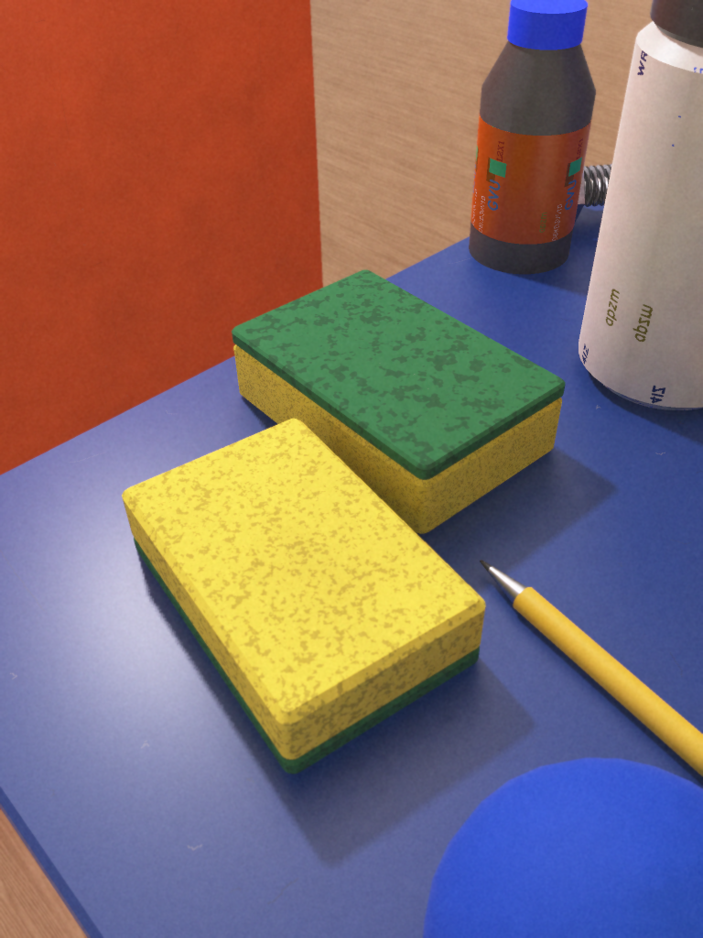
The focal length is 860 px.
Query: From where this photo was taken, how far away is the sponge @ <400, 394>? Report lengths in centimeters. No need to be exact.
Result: 28 centimetres
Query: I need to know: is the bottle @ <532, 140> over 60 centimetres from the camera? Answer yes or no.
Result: no
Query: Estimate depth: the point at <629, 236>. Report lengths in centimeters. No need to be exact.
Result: 28 centimetres
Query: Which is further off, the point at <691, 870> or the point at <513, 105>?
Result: the point at <513, 105>
